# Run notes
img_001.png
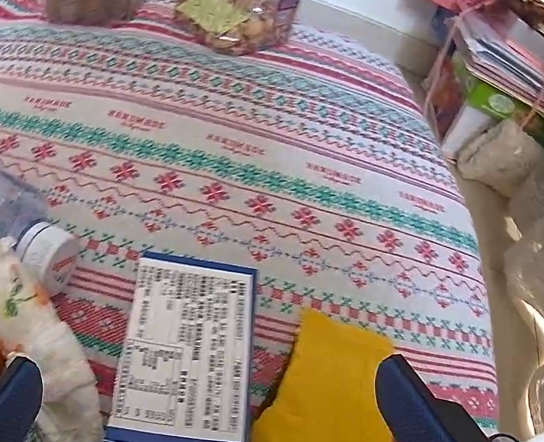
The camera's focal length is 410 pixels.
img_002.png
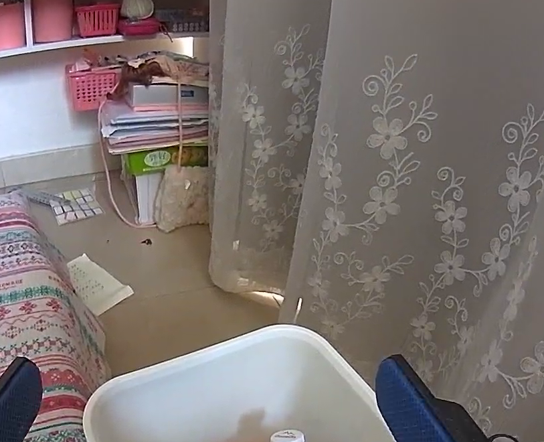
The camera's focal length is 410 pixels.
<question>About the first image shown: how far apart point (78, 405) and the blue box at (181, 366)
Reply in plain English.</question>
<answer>Around 4.5 cm, point to point.</answer>
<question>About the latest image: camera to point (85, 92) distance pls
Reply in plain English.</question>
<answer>95.2 cm.</answer>
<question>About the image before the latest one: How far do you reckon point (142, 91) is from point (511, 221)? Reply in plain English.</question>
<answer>The distance is about 72.3 cm.</answer>
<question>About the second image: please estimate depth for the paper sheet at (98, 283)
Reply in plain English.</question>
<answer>77.4 cm or so.</answer>
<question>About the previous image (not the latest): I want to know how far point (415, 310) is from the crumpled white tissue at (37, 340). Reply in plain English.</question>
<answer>I get 19.7 cm.</answer>
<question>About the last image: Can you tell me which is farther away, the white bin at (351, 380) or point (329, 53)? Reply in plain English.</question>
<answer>Point (329, 53), by depth.</answer>
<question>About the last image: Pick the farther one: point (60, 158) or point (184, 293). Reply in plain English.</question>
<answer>That would be point (60, 158).</answer>
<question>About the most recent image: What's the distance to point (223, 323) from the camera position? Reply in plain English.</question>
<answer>Depth: 72.3 cm.</answer>
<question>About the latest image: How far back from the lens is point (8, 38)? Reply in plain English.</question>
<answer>It's roughly 79.8 cm from the lens.</answer>
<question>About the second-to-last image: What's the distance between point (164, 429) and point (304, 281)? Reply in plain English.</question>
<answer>11.0 cm or so.</answer>
